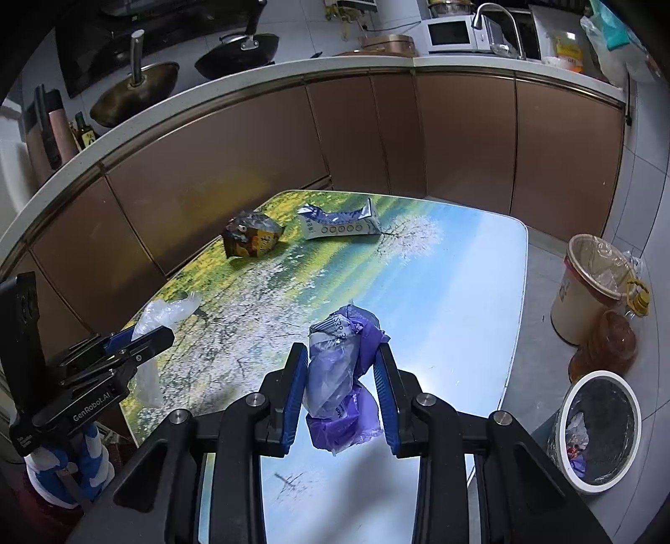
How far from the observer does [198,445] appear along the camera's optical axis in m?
0.057

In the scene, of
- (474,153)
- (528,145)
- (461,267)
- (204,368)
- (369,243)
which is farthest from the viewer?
(474,153)

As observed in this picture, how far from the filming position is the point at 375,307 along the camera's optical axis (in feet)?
0.969

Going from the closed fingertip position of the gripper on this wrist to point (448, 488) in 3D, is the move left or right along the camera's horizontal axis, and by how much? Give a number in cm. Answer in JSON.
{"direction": "right", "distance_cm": 2.2}

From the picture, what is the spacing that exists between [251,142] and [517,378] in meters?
0.957

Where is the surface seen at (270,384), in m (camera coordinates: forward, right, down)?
(0.083, -0.024, 0.035)

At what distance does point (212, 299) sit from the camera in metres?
0.375

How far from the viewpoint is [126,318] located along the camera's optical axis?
47.7cm

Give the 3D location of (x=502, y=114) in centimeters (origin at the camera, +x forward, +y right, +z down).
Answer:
(67.7, 61.8, -65.4)

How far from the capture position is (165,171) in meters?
0.431

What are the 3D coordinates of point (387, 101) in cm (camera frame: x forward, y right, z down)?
(78.7, 17.7, -69.4)

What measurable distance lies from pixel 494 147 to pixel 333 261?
926 millimetres

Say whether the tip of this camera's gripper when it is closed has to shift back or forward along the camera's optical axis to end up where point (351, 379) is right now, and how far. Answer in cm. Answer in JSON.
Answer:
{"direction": "back", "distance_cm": 2.1}

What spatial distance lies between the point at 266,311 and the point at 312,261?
10.6 centimetres

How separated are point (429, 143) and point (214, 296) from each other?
111.3 centimetres

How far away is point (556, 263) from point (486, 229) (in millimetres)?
846

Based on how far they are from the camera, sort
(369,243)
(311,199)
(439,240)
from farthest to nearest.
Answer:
(311,199)
(369,243)
(439,240)

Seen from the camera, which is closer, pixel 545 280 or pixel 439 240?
pixel 439 240

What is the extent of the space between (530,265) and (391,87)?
905 mm

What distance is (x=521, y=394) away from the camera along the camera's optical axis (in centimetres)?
53.6

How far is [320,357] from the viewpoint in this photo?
108 mm

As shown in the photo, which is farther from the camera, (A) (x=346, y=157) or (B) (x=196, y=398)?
(A) (x=346, y=157)

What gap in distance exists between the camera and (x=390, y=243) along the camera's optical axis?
0.376 meters

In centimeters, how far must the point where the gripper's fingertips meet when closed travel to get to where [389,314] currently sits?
16.4

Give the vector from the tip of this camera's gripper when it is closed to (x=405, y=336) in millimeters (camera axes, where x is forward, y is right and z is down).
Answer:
(129, 66, 17)

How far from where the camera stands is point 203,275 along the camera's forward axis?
438 millimetres

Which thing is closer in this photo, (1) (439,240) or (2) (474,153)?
(1) (439,240)
